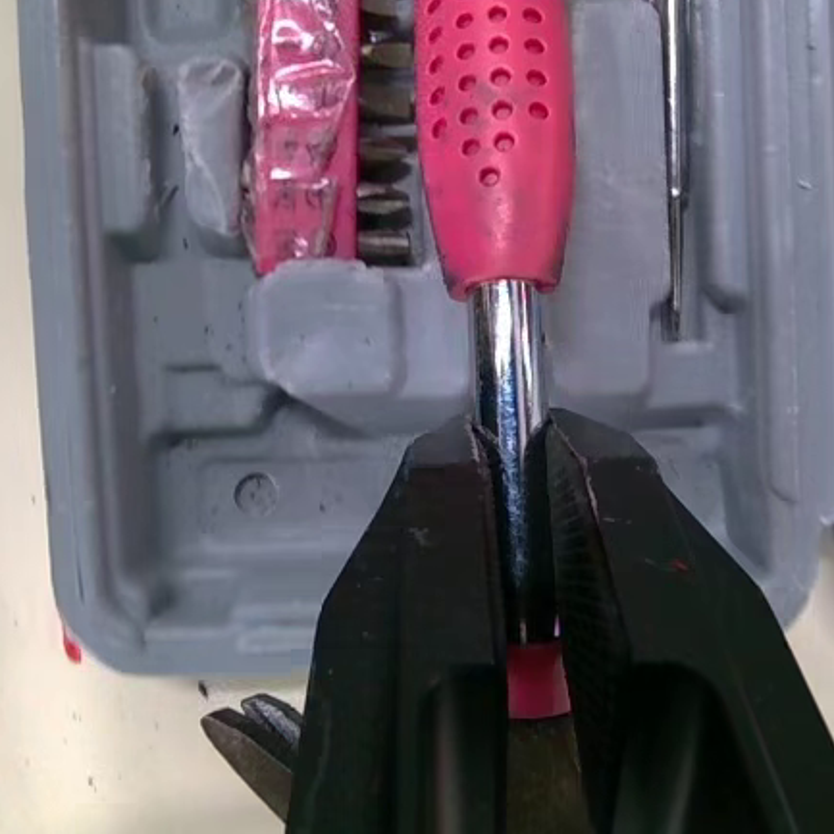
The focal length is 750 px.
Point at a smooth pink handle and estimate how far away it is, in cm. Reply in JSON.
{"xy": [494, 62], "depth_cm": 10.4}
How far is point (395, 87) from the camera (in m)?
0.124
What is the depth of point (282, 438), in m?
0.124
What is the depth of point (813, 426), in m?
0.115
